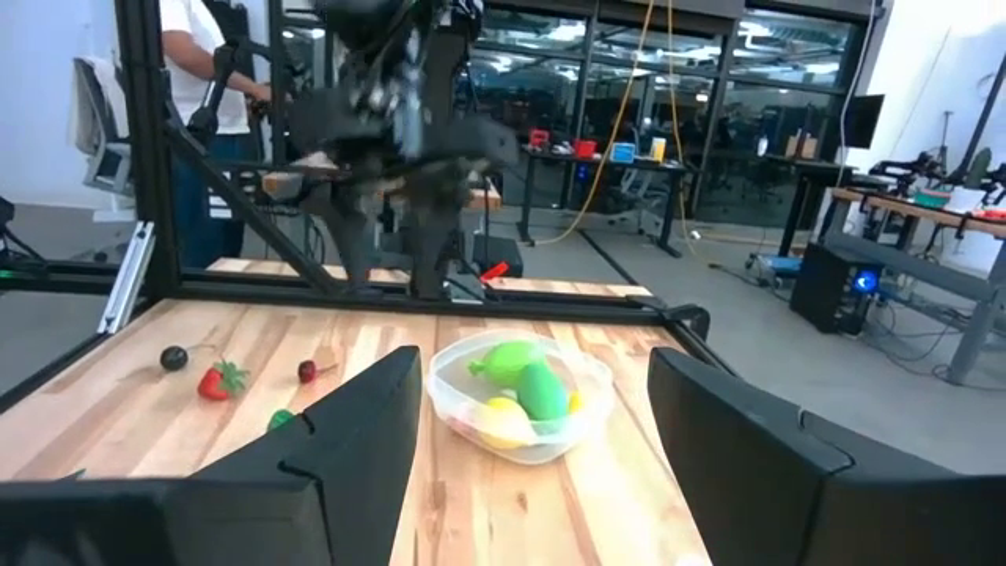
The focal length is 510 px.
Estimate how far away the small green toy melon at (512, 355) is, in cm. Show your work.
Actual size: about 5.8 cm
Endpoints: (489, 378), (528, 341)
Size in pixels = sqrt((528 - 489)^2 + (378 - 341)^2) = 54 px
Depth = focal length * actual size / size in pixels = 510 * 5.8 / 54 = 54.8 cm
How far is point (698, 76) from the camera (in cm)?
441.2
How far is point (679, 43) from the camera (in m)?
4.328
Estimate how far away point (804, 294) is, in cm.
336.0
